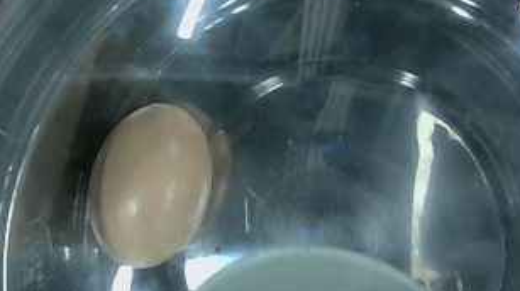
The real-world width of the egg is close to 43 mm.
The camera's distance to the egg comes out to 264 mm.
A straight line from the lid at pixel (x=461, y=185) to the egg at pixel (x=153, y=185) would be 110 mm long.
